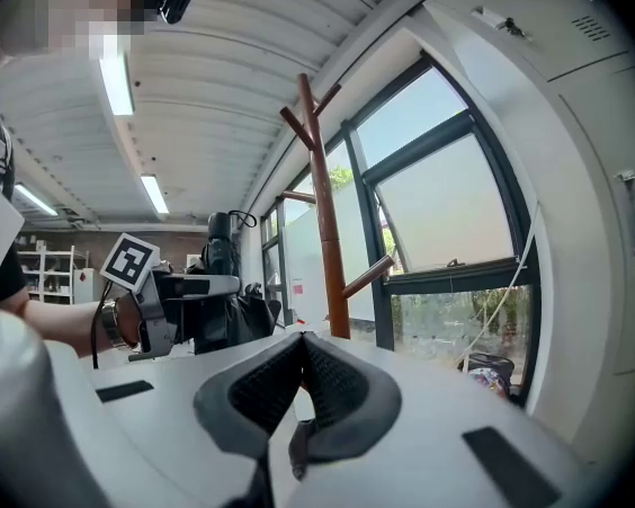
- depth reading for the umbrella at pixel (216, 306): 0.211 m
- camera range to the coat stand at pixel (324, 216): 0.284 m
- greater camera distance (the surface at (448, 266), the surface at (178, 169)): the surface at (178, 169)
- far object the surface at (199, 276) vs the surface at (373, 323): the surface at (373, 323)
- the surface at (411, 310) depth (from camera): 1.109 m
